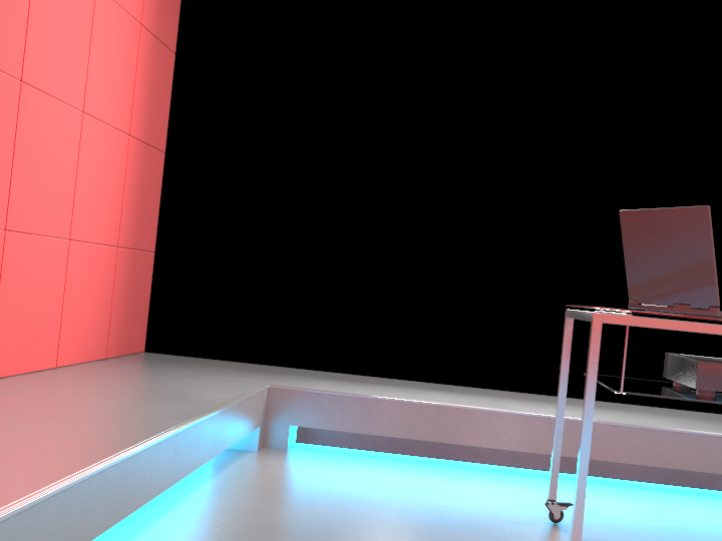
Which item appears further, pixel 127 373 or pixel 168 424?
pixel 127 373

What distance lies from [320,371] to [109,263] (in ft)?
3.72

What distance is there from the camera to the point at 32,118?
3091 mm

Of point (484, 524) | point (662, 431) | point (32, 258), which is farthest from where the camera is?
point (662, 431)

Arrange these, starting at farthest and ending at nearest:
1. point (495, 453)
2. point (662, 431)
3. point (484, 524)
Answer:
point (495, 453)
point (662, 431)
point (484, 524)

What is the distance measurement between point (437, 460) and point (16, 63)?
2175mm

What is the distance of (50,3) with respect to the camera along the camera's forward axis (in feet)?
10.3

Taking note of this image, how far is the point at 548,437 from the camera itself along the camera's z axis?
346 cm

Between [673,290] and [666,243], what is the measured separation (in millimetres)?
127

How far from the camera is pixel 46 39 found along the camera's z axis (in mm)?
3138

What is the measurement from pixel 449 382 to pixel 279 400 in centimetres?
105

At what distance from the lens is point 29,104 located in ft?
10.0

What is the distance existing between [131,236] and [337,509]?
195 centimetres

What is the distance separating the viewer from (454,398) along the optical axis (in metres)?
3.77

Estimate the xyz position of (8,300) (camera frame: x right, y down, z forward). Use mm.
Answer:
(-1195, 101, 3047)

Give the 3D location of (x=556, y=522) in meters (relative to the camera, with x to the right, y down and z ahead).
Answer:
(0.61, 0.79, 2.78)

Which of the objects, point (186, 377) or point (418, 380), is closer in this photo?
point (186, 377)

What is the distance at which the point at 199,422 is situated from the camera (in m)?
2.58

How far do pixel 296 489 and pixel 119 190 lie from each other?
1.70 metres

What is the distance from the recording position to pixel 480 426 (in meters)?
3.49

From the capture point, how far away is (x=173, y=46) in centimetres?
445

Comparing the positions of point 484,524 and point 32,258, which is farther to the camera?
point 32,258

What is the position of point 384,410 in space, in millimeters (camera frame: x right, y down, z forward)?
(94, 556, 3527)
